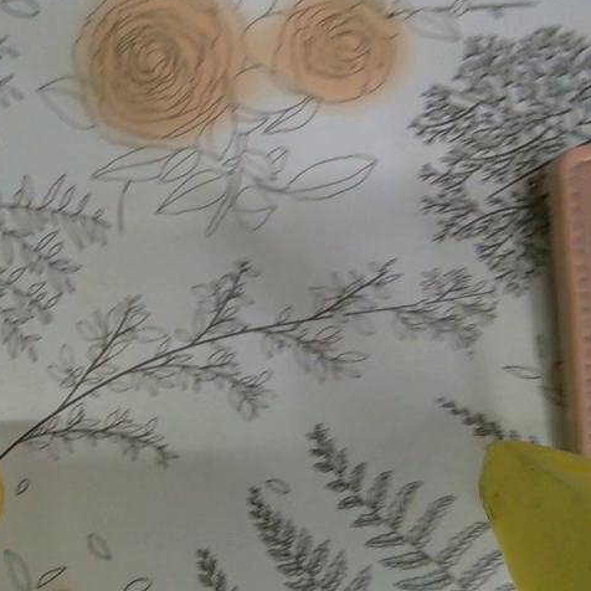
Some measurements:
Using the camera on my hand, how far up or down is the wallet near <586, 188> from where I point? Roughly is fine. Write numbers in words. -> up: two inches
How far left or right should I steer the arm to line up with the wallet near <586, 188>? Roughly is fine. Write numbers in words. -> right: three inches
